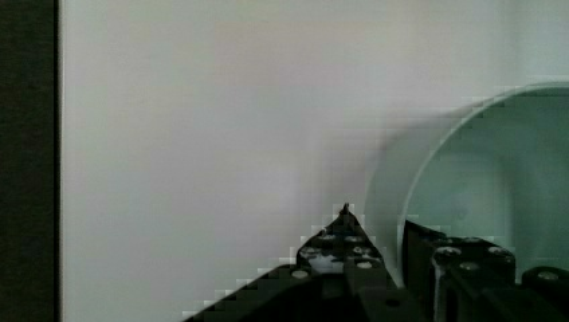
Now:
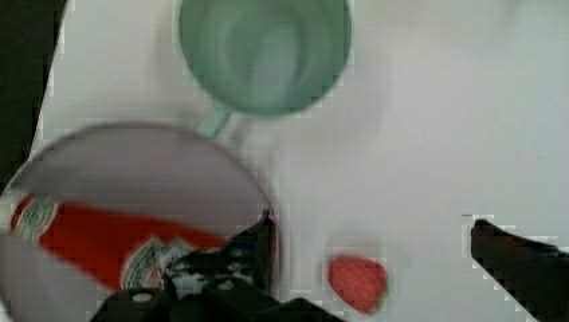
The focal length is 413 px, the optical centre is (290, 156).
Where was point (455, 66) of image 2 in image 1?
out of view
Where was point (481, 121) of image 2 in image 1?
out of view
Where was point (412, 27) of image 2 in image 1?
out of view
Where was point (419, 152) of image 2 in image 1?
out of view
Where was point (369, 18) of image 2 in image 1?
out of view
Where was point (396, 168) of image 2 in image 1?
out of view
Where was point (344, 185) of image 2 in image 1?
out of view
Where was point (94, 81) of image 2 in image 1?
out of view
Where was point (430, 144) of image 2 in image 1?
out of view
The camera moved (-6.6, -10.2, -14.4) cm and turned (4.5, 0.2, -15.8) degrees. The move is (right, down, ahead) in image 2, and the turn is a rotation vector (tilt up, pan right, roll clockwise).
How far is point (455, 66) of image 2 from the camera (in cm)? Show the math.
Match in image 1: out of view, so can't triangulate
Estimated depth ≈ 33.8 cm
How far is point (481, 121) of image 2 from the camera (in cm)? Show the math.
Match in image 1: out of view, so can't triangulate
Estimated depth ≈ 33.7 cm
